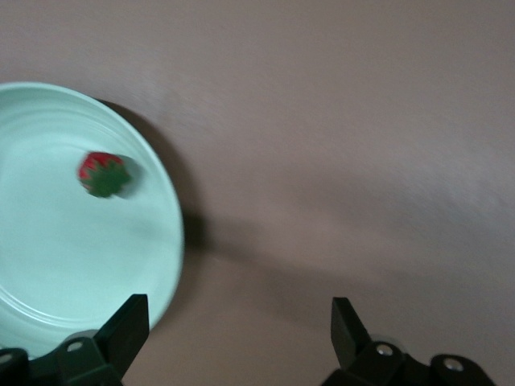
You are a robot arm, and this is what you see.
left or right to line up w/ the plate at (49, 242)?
Left.
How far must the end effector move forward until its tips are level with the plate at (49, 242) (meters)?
0.075 meters.
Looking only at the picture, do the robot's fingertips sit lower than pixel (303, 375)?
No.
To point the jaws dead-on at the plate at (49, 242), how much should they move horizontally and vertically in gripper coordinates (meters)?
0.152 meters to the left / 0.020 meters up.
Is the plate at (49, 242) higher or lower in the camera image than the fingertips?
Higher.
